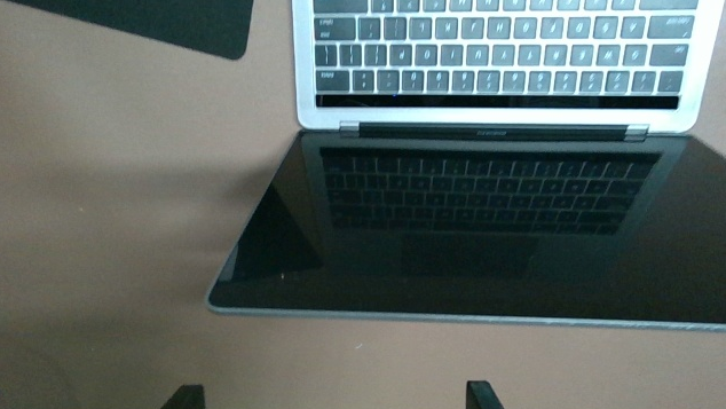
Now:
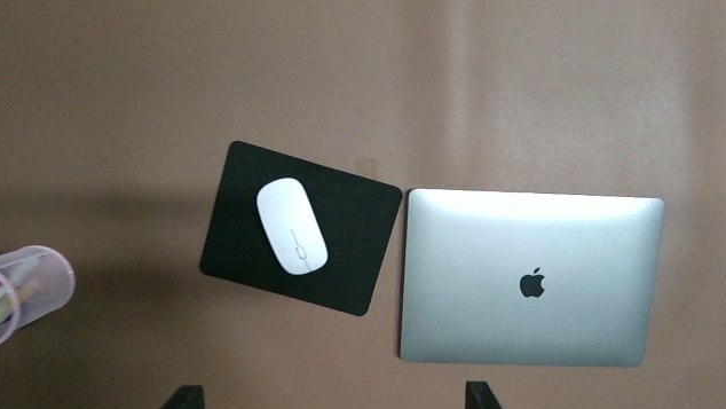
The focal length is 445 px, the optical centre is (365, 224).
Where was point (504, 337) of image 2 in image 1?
[463, 83]
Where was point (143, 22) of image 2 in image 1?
out of view
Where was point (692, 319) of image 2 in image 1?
out of view
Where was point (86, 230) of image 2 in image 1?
out of view
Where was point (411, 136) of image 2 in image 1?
out of view
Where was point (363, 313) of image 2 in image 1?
[240, 55]
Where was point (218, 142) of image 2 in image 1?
out of view
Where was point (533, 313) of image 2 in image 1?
[511, 38]
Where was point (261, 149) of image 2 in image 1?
out of view
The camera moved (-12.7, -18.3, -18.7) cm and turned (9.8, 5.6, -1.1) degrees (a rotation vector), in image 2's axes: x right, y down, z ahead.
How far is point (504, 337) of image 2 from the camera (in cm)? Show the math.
Same point in image 1: (463, 83)
Lens distortion: small
Corrected for the turn = (463, 83) rotated by (-9.8, -5.6, 1.1) degrees = (417, 166)
Disparity in y = 166 − 337 = -171 px
Pixels from centre = 166 − 224 = -58 px
Depth = (focal length × move down − pixels from centre × move ahead) ÷ disparity = (445 × (-18.3) − (-58) × (-18.7)) ÷ (-171) = (-8143.5 − 1084.6) ÷ (-171) = -9228.1 ÷ (-171) = 54.0 cm
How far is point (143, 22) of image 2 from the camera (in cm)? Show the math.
Same point in image 1: out of view, so can't triangulate
Depth ≈ 48.7 cm
